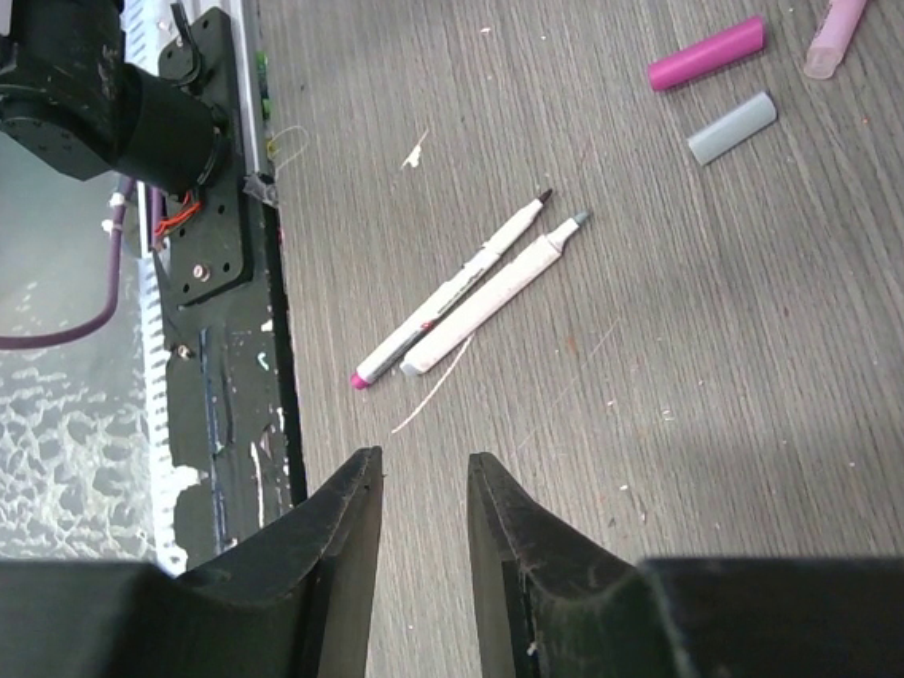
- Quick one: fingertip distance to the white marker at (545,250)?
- 152 mm.
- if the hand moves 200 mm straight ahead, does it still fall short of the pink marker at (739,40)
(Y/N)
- N
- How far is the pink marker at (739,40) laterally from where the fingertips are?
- Close to 116 mm to the right.
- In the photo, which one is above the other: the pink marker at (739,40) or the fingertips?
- The pink marker at (739,40) appears above the fingertips in the photo.
